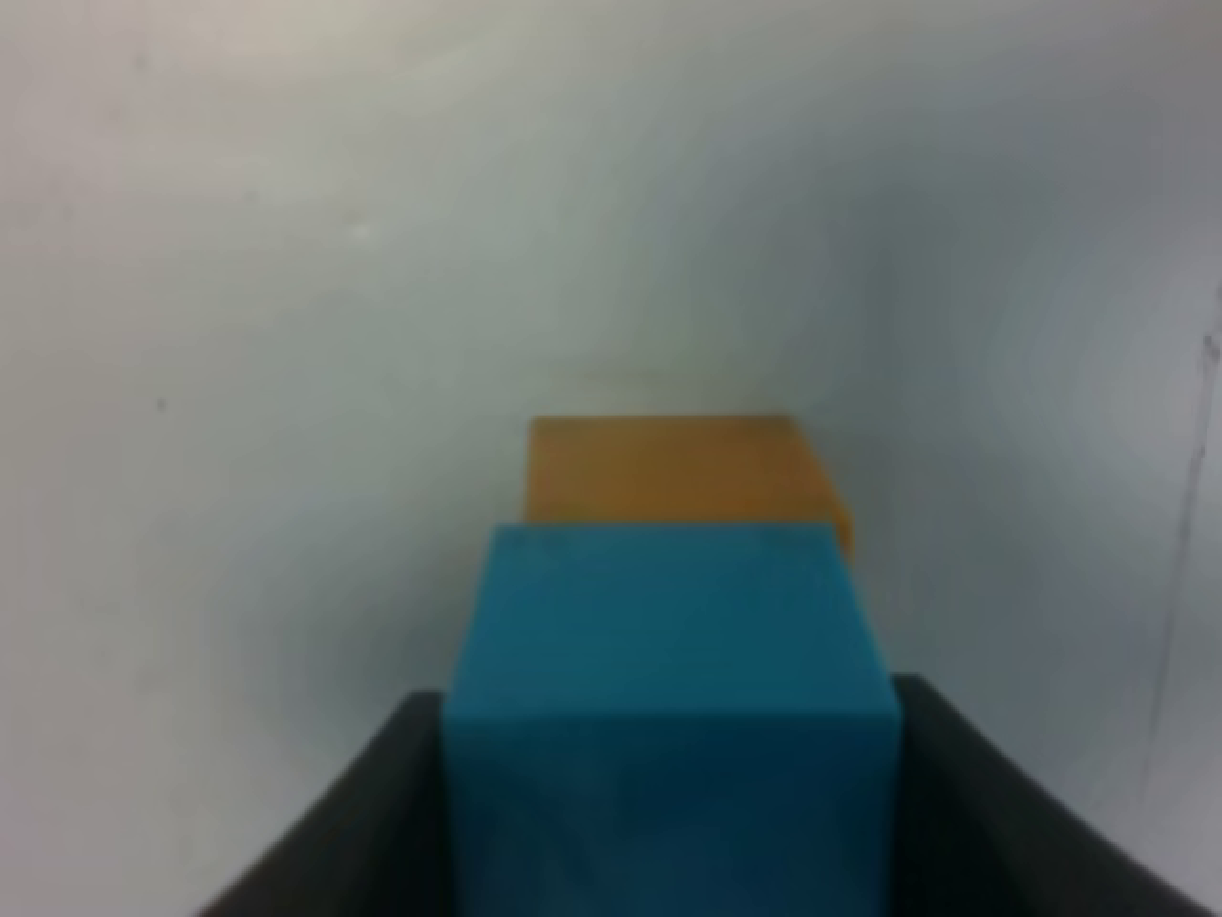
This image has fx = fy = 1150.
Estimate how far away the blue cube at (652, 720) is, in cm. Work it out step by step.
Physical span ≈ 4.4 cm
Endpoints: (443, 720), (900, 720)
Apparent span = 900 - 443 = 457 px
Distance from the camera = focal length * physical span / apparent span = 1150 * 4.4 / 457 = 11.1 cm
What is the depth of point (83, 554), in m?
0.161
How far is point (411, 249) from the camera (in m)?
0.154
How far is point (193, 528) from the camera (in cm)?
16.2
